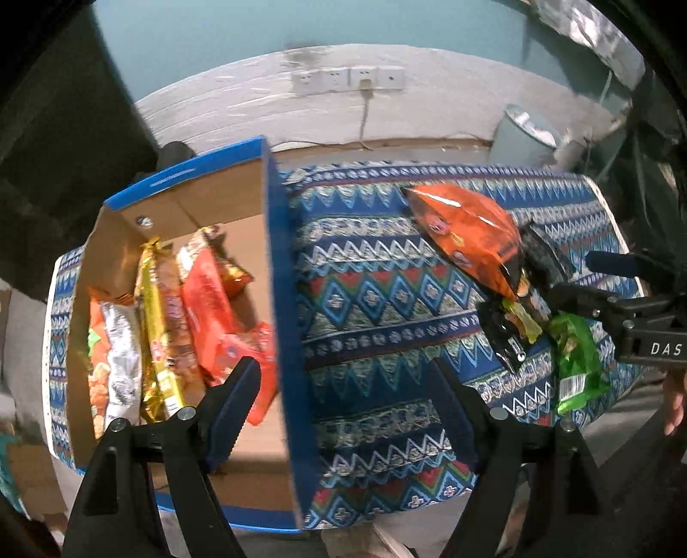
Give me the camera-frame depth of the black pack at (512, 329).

23.1 centimetres

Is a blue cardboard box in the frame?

yes

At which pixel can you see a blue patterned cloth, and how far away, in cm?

(365, 279), 26.5 centimetres

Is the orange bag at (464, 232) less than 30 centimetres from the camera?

yes

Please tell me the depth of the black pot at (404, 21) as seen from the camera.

no black pot in this image

